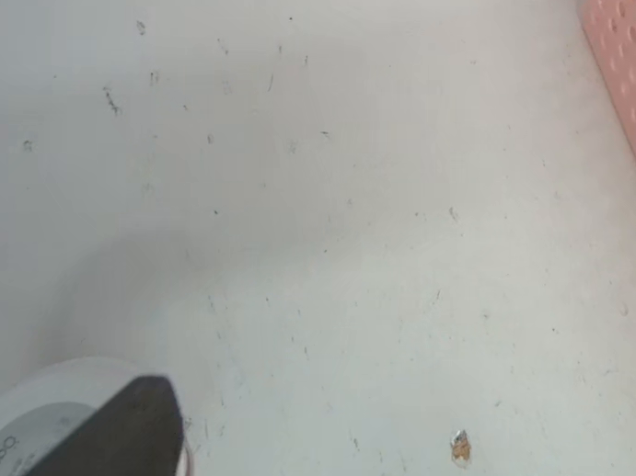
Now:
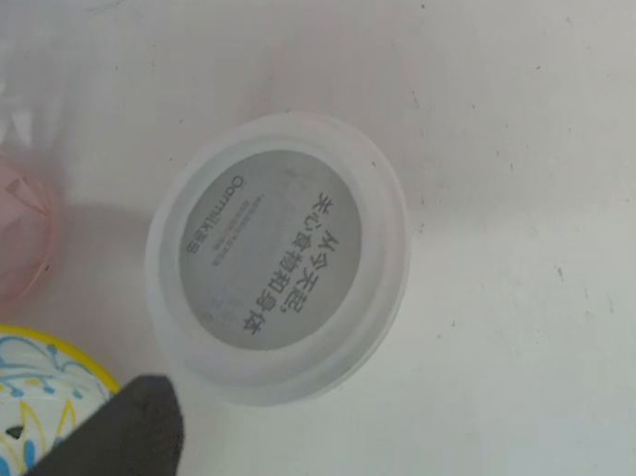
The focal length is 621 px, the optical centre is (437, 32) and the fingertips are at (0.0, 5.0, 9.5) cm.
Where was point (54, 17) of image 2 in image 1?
out of view
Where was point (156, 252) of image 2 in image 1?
out of view
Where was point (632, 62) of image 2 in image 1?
[407, 230]
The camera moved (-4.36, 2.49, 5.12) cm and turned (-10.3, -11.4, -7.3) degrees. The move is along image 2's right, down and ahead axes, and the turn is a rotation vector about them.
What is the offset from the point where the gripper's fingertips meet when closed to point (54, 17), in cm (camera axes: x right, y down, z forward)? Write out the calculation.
Same point in image 1: out of view, so can't triangulate
Depth ≈ 27.3 cm
Right of the camera ≈ -17.0 cm
Down from the camera ≈ -0.6 cm
From the fingertips = (right, down, depth) − fingertips = (-17.0, -0.6, 27.3) − (0.0, 5.0, 9.5) = (-17.0, -5.6, 17.8) cm
If I closed now, would that point be between the fingertips? no
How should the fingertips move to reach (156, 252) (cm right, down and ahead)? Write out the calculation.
Same point in image 1: out of view, so can't triangulate
Depth ≈ 16.5 cm
Right of the camera ≈ -7.5 cm
Down from the camera ≈ 5.5 cm
From the fingertips = (right, down, depth) − fingertips = (-7.5, 5.5, 16.5) − (0.0, 5.0, 9.5) = (-7.5, 0.5, 7.0) cm
If I closed now, would that point be between the fingertips? no
